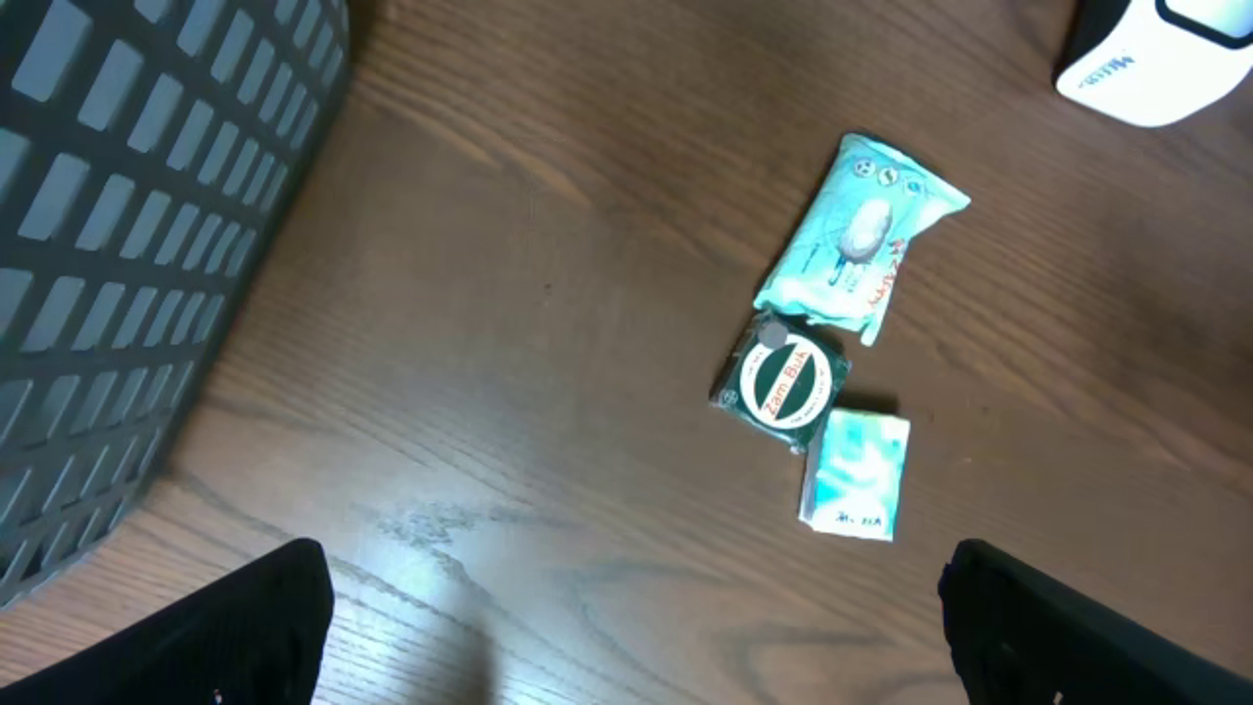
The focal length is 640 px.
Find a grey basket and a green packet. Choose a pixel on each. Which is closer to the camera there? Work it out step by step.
Grey basket: at (171, 98), depth ≈ 21.3 cm
Green packet: at (780, 380), depth ≈ 37.8 cm
Compare the depths: 21.3 < 37.8
Answer: grey basket
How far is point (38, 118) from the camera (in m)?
0.165
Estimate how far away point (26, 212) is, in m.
0.174
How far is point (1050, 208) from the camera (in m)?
0.427
